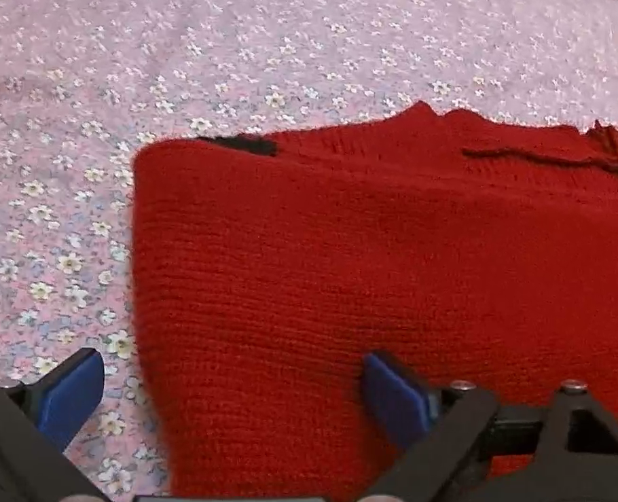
* **the surface at (221, 43)–the surface at (104, 459) distance:** 27.7 centimeters
* **camera range to the surface at (221, 43):** 32.6 centimeters
* **camera distance the surface at (392, 108) minus the surface at (347, 133):** 4.1 centimeters
* **the surface at (54, 358) observed depth:** 17.0 centimeters
* **the surface at (323, 207) or the surface at (104, 459) farther away:** the surface at (323, 207)
* **the surface at (369, 329) z distance from camera:** 16.3 centimeters
